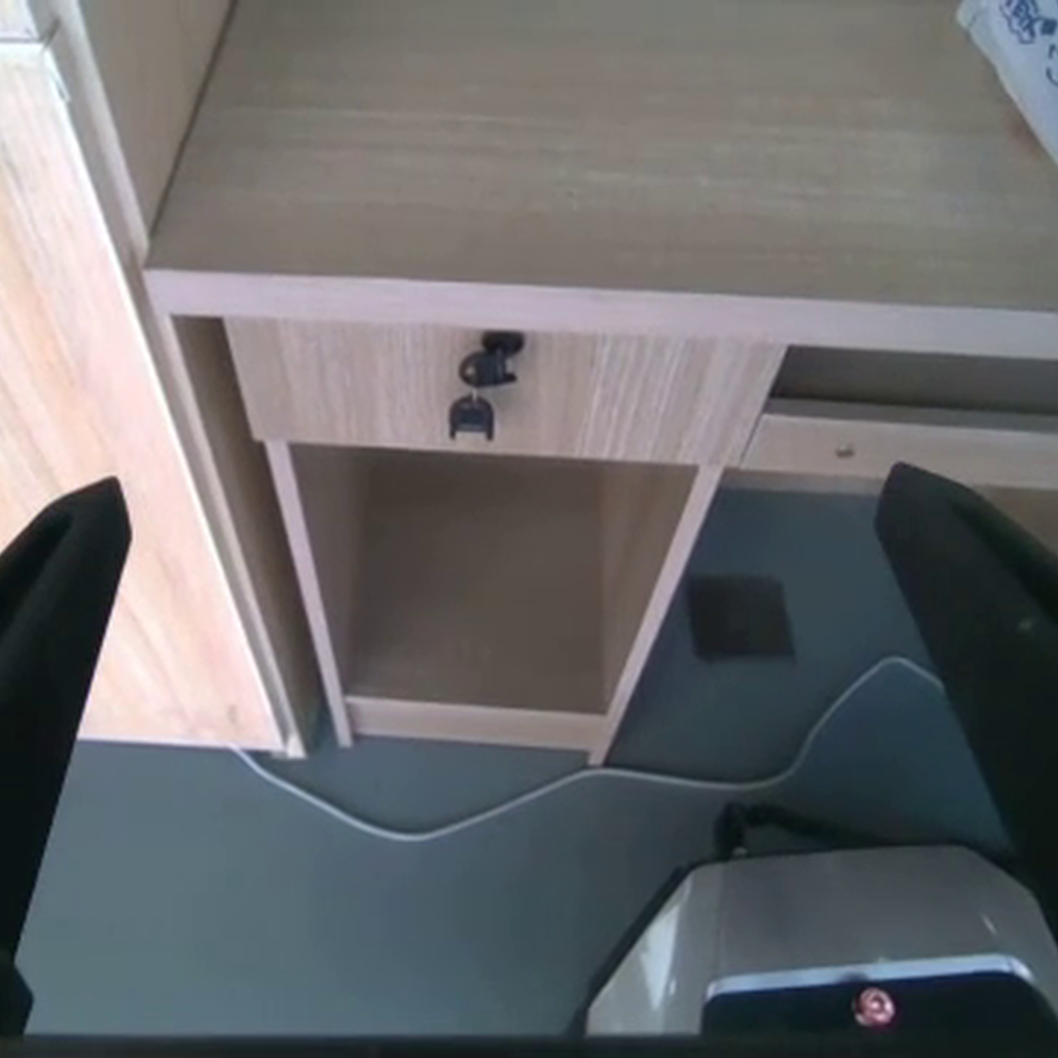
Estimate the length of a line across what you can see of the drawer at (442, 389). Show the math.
Physical span ≈ 29.4 cm
Edge pixels: (242, 381), (759, 404)
Span in the image = √((759 - 242)² + (404 - 381)²) = 518 px
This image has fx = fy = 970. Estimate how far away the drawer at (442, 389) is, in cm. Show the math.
Depth = focal length · physical span / span in the image = 970 · 29.4 / 518 = 55.1 cm
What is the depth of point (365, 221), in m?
0.483
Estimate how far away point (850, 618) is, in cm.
117.8
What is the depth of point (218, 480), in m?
0.636
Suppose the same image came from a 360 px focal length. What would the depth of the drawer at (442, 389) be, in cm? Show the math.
Depth = focal length · physical span / span in the image = 360 · 29.4 / 518 = 20.4 cm
